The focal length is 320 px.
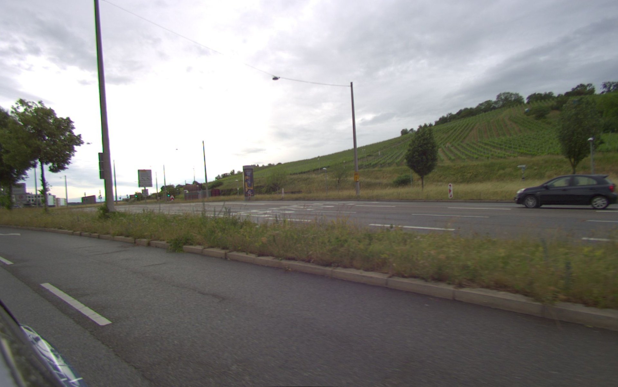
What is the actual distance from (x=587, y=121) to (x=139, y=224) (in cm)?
3197

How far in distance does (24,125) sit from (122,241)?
18259 mm

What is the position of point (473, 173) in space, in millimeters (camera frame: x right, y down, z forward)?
(27420, -3074, 52053)

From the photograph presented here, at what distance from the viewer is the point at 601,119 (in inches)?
970

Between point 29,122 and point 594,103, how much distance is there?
42.9m

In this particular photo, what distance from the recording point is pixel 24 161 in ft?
75.4

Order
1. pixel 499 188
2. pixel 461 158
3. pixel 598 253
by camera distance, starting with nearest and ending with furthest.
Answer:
pixel 598 253 → pixel 499 188 → pixel 461 158

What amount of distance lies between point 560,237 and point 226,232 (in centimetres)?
790

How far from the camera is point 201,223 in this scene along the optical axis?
11.3 metres

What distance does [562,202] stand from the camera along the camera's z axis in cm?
1421

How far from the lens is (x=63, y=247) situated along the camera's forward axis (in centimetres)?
1066

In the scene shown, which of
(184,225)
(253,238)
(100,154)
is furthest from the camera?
(100,154)

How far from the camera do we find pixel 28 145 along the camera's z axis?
22.9 metres

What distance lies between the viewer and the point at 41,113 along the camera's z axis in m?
23.3

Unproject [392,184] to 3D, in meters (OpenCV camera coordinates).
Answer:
(14.85, -1.20, 53.94)

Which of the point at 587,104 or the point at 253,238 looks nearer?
the point at 253,238

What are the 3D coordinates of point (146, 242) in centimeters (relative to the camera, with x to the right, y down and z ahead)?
(-497, 153, 1013)

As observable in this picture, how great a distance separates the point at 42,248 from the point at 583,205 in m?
20.8

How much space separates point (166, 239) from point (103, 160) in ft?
32.1

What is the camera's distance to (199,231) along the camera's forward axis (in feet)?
33.4

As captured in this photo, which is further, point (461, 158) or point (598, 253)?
point (461, 158)

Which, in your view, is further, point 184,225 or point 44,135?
point 44,135

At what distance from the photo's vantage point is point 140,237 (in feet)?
35.7
